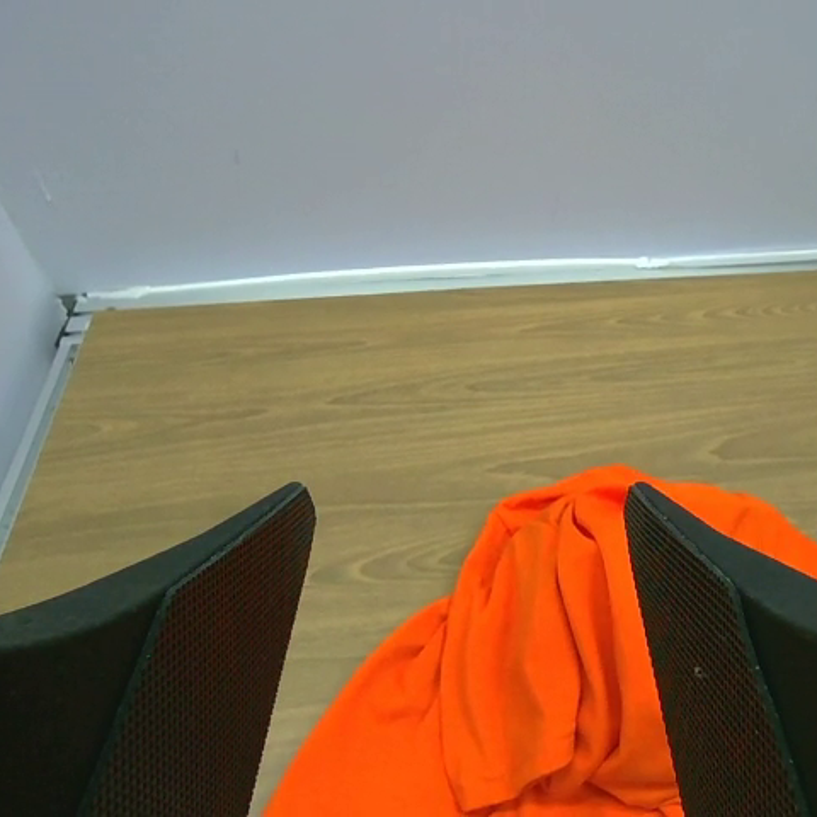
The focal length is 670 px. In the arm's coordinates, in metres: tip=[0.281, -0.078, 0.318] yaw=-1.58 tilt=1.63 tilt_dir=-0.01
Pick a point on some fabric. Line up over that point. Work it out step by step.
Fabric: at (509, 702)
Spot straight below the gripper: (464, 801)
Offset right in the picture ≈ 0.024 m
Offset up in the picture ≈ 0.046 m
Picture right, in the arm's axes = (cos(yaw), sin(yaw)) = (cos(-1.58), sin(-1.58)) = (-0.009, -1.000)
Picture up, in the arm's axes = (-sin(yaw), cos(yaw)) = (1.000, -0.009)
Move = offset right × picture right + offset up × picture up = 0.024 × (-0.009, -1.000) + 0.046 × (1.000, -0.009) = (0.046, -0.024) m
Goal = tip + move = (0.281, -0.078) + (0.046, -0.024) = (0.327, -0.102) m
Length of the move = √(0.046² + (-0.024)²) = 0.052 m
Lined up to begin with (within 0.02 m)? 0.052 ≥ 0.02, so no
